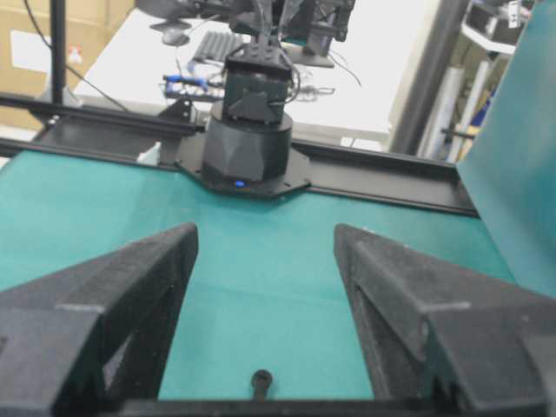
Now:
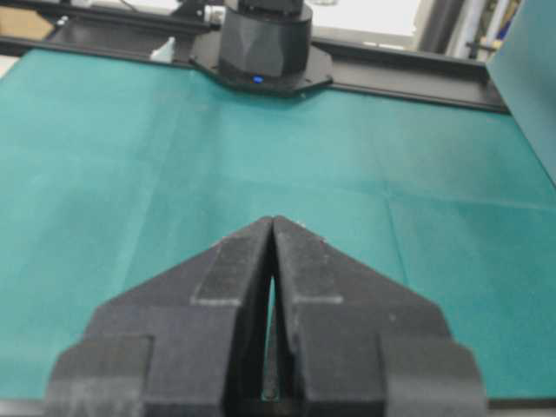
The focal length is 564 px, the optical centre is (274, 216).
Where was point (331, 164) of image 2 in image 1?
[308, 271]
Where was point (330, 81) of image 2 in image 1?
[308, 184]
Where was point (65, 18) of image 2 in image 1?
[56, 117]
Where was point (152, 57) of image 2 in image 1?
[138, 160]
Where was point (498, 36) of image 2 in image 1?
[472, 123]
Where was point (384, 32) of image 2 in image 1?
[361, 129]
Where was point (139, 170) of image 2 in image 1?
hidden
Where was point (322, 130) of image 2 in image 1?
[300, 235]
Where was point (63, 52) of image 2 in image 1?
[53, 154]
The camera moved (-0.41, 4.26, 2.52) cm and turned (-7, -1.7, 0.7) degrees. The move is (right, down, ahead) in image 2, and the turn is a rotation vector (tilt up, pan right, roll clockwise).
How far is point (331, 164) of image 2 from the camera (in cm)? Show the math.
Match in image 1: (308, 271)
Lens distortion: small
With the camera's turn undone = (308, 271) rotated by (7, 1.7, -0.7) degrees = (325, 201)
Shift in y = 201 - 164 = 37 px
Pixels from centre = 201 - 216 = -15 px
Depth = (focal length * move down - pixels from centre * move ahead) / shift = (564 * 4.26 - (-15) * 2.52) / 37 = (2402.64 - (-37.8)) / 37 = 2440.44 / 37 = 66.0 cm
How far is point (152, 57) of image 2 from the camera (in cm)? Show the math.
Match in image 1: (138, 160)
Lens distortion: small
With the camera's turn undone = (138, 160) rotated by (7, 1.7, -0.7) degrees = (152, 91)
Shift in y = 91 - 57 = 34 px
Pixels from centre = 91 - 216 = -125 px
Depth = (focal length * move down - pixels from centre * move ahead) / shift = (564 * 4.26 - (-125) * 2.52) / 34 = (2402.64 - (-315)) / 34 = 2717.64 / 34 = 79.9 cm
